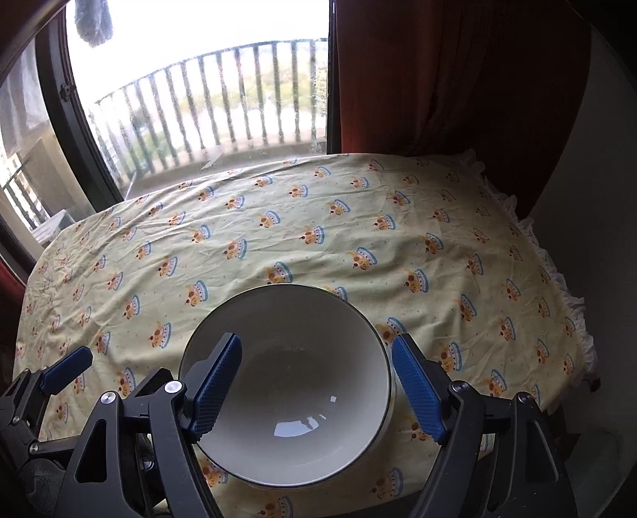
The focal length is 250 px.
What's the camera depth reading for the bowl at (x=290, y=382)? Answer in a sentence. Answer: In this image, the depth of the bowl at (x=290, y=382) is roughly 163 millimetres.
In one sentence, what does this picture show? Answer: A gripper with blue-padded fingers is positioned around a white bowl on a cloth-covered table near a bright window.
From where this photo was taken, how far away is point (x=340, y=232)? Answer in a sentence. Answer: The estimated depth of point (x=340, y=232) from the camera is 366 millimetres.
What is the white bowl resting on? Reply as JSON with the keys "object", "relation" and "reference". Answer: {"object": "white bowl", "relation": "on", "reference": "patterned tablecloth"}
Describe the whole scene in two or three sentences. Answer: A round white dish with a dark rim sits on a table covered by a pale yellow cloth with a small repeating orange and blue print and a ruffled edge. Black gripper fingers with blue pads reach in from the bottom of the view. Behind the table, a bright window looks out on a balcony railing, with a dark reddish-brown curtain beside it.
